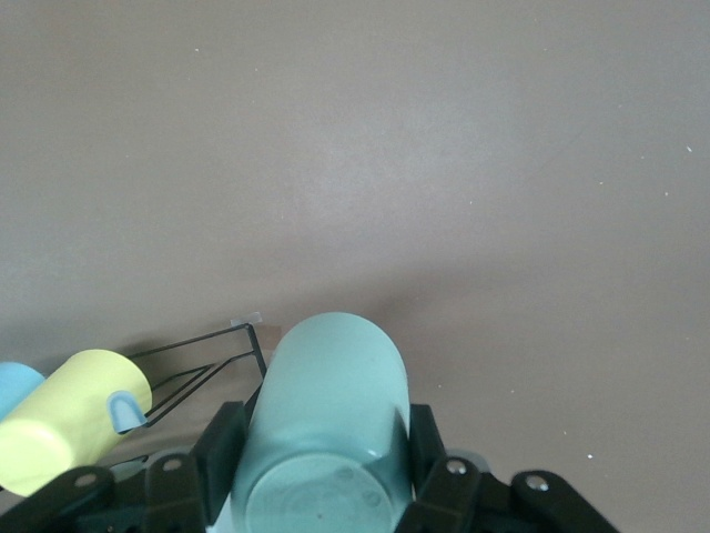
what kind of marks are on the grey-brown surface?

small scattered white specks

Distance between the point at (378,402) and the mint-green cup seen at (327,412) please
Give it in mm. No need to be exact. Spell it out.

twenty millimetres

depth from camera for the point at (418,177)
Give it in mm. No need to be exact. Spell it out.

three hundred ninety-one millimetres

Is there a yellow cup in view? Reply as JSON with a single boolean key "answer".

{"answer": true}

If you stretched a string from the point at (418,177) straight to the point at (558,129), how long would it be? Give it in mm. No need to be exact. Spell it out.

one hundred thirty-one millimetres

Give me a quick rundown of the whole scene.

A wrist or gripper camera looks out over a plain grey-brown surface, with black gripper parts along the bottom edge. A pale teal cup sits between the jaws, and a yellow cup and part of a blue one are at the lower left next to a black wire rack. The rest of the surface is mostly empty.

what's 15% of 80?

15% of 80 is 12.

